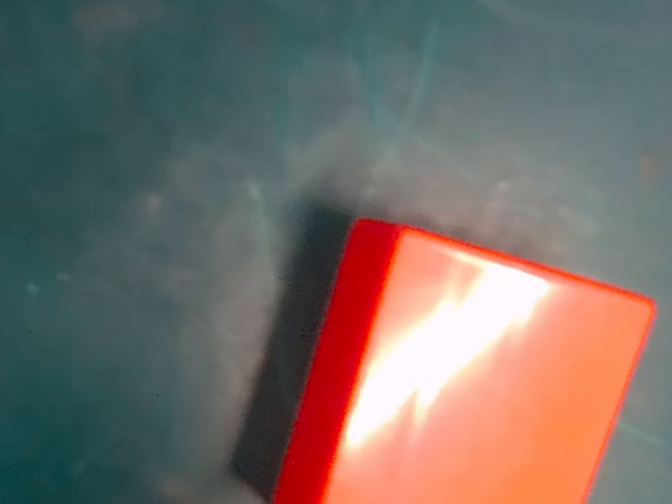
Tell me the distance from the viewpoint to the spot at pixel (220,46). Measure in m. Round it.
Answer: 0.08
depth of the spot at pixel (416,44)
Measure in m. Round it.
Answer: 0.09
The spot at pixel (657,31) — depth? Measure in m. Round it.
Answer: 0.10
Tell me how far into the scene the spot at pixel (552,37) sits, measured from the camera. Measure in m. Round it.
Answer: 0.10
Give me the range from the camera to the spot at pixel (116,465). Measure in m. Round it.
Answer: 0.09
